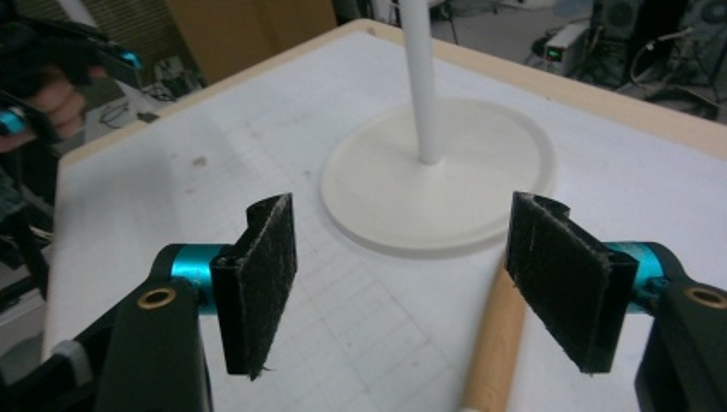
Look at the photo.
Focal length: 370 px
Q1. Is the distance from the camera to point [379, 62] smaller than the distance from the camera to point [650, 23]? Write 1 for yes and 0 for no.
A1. 1

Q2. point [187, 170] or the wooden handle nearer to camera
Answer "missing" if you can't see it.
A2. The wooden handle is nearer the lens.

